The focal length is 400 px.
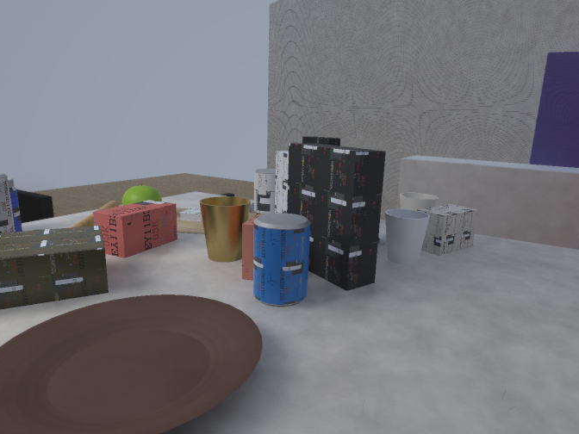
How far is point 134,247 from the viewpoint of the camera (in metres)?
0.702

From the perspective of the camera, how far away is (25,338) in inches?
15.80

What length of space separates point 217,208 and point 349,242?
0.731 feet

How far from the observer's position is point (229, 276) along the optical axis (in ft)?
2.019

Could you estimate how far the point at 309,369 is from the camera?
388 mm

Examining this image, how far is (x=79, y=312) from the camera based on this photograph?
45.2 cm

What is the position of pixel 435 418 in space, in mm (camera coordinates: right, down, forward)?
(122, 168, 322)

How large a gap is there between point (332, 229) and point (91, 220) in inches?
20.71

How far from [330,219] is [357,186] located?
72 millimetres

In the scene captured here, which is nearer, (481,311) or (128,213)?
(481,311)

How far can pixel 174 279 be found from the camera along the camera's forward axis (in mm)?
602

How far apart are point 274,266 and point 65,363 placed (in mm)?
234

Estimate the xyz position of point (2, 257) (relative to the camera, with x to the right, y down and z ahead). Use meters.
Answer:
(-0.338, 0.047, 0.499)

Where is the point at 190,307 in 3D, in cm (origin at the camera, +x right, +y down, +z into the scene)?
(-11.4, 10.6, 47.6)

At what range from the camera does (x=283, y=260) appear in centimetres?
50.0

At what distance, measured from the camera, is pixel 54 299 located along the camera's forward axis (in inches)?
20.74

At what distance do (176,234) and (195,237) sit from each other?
0.040 meters

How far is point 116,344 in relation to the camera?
1.388 ft

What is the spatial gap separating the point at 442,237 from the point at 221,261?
404mm
